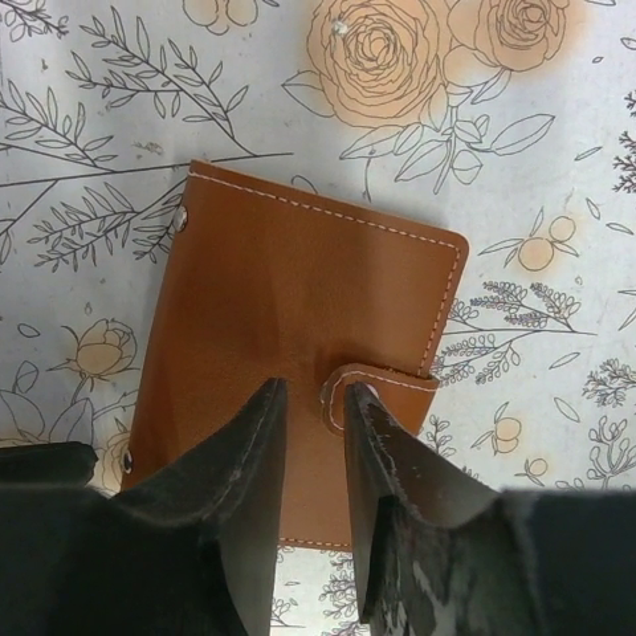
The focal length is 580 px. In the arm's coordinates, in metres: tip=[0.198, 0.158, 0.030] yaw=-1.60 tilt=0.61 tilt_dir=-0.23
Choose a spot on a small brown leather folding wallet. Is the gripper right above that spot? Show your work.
Small brown leather folding wallet: pixel (310, 284)
Going straight down, the gripper lands at: (307, 371)
Gap right in the image ≈ 0.001 m
Gap up in the image ≈ 0.026 m
Image right, in the arm's axes = (cos(yaw), sin(yaw)) = (cos(-1.60), sin(-1.60)) = (-0.029, -1.000)
Image up, in the arm's axes = (-sin(yaw), cos(yaw)) = (1.000, -0.029)
Move = gap right * image right + gap up * image up = 0.001 * (-0.029, -1.000) + 0.026 * (1.000, -0.029) = (0.026, -0.002) m
New position = tip + move = (0.198, 0.158) + (0.026, -0.002) = (0.224, 0.156) m
Length of the move = sqrt(0.026^2 + (-0.002)^2) = 0.026 m
Lined up (within 0.02 m)? 0.026 >= 0.02, so no
